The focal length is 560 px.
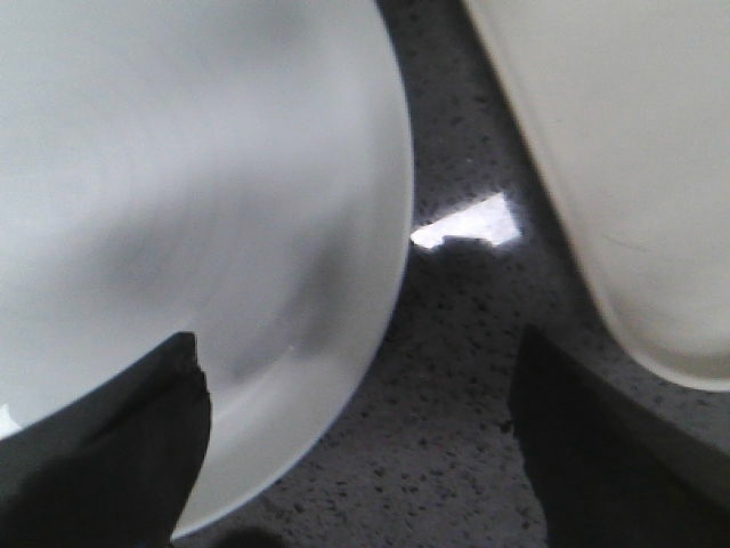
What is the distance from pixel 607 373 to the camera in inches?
6.10

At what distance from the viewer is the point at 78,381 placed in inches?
5.83

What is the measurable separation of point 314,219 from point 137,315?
0.05 meters

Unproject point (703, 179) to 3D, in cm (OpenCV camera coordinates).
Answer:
(8.8, -1.8, 14.7)

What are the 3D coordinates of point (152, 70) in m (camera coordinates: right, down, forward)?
(-0.053, -0.044, 0.140)

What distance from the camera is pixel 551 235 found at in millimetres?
149

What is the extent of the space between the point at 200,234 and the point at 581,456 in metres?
0.10

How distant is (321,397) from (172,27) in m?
0.10

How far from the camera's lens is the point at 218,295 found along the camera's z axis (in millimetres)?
148

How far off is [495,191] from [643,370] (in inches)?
2.55

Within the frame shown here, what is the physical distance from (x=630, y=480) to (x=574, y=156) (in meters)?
0.09

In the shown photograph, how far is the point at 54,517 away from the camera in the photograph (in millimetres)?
65

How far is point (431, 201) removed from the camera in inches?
5.79

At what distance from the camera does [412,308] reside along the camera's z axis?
15.1 centimetres

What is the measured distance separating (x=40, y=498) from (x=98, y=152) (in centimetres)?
9.9

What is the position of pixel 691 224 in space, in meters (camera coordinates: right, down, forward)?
(0.086, -0.006, 0.148)

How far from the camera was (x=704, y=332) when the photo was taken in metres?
0.15

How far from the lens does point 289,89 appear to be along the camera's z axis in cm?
14.1
